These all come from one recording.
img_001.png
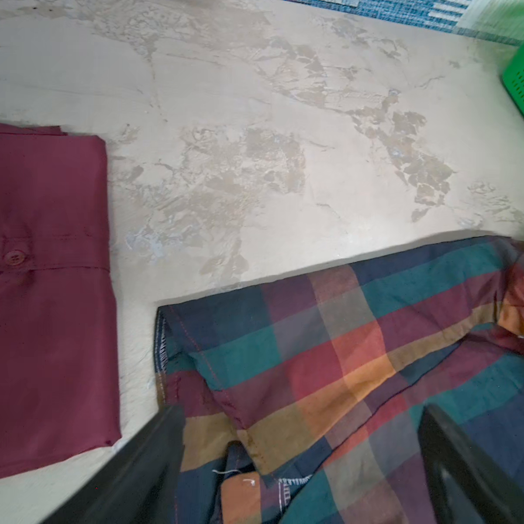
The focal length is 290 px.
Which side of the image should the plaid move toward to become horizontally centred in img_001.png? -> left
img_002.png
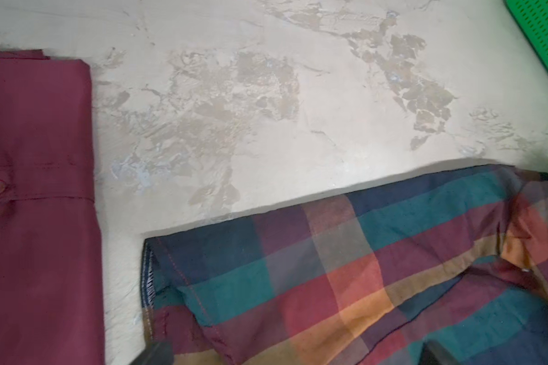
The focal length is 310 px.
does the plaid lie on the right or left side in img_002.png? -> right
